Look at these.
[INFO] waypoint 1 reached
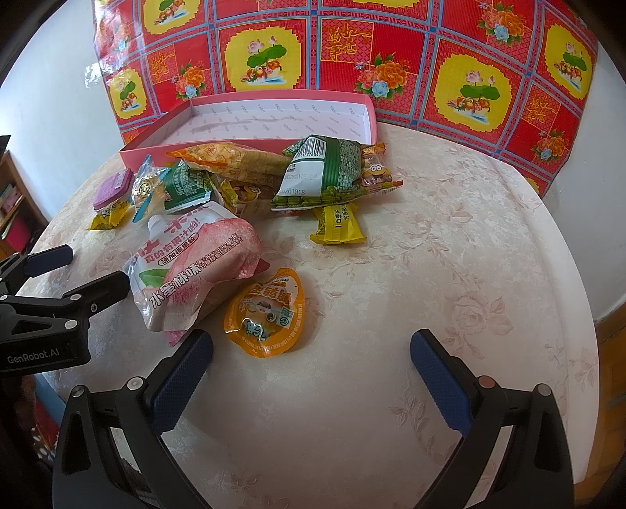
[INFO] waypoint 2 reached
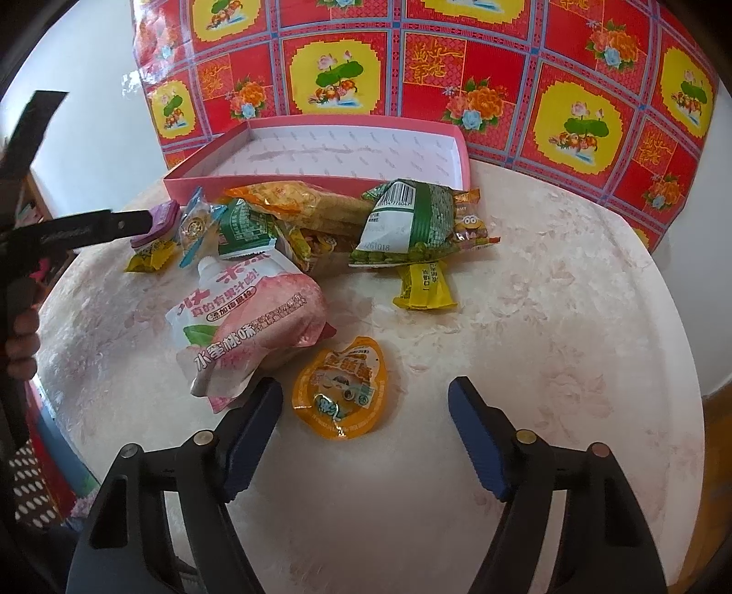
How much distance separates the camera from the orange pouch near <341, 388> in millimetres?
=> 104 mm
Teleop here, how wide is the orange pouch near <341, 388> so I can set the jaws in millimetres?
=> 39 mm
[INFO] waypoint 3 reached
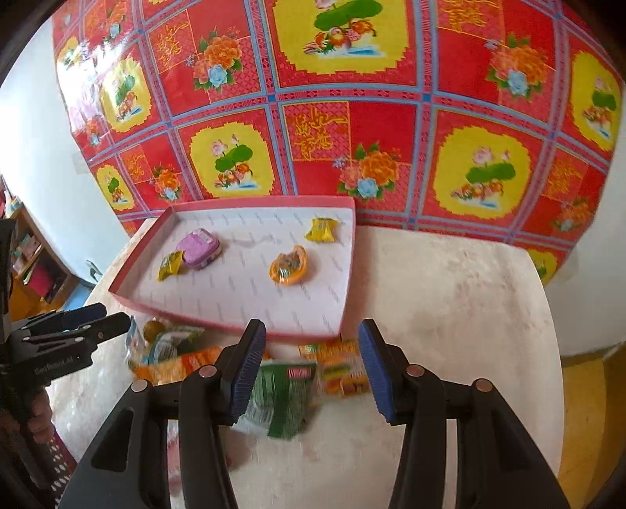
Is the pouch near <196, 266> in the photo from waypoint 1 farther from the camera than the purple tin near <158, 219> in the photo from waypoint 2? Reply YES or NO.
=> NO
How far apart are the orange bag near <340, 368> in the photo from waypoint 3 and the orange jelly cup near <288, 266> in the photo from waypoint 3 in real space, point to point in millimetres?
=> 107 mm
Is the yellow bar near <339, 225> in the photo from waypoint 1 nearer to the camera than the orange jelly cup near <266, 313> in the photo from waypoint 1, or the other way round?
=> the orange jelly cup
